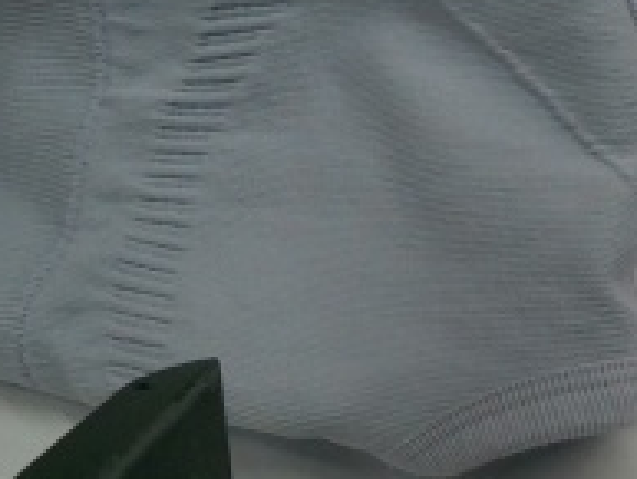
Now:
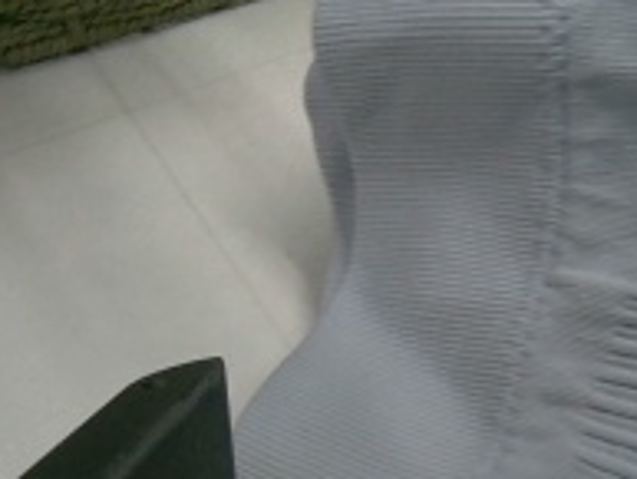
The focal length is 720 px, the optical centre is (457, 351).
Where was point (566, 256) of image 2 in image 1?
[114, 78]
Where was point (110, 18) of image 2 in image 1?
out of view
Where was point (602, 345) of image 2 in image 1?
[147, 146]
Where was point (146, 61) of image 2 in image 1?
out of view
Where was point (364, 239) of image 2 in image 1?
out of view
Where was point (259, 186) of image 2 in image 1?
out of view
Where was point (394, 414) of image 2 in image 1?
out of view
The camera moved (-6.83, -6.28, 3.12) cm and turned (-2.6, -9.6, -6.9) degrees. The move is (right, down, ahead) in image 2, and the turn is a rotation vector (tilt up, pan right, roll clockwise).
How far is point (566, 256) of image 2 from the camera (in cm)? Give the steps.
Same point in image 1: (114, 78)
Lens distortion: small
With the camera's turn undone = (114, 78) rotated by (2.6, 9.6, 6.9) degrees = (282, 26)
Shift in x = 282 - 566 = -284 px
Pixels from centre = 282 - 457 = -175 px
Depth = (focal length * move right - pixels from centre * move ahead) / shift = (720 * (-6.83) - (-175) * 3.12) / (-284) = (-4917.6 - (-546)) / (-284) = -4371.6 / (-284) = 15.4 cm
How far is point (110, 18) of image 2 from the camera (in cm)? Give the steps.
Same point in image 1: out of view, so can't triangulate
Depth by eye: about 27.8 cm
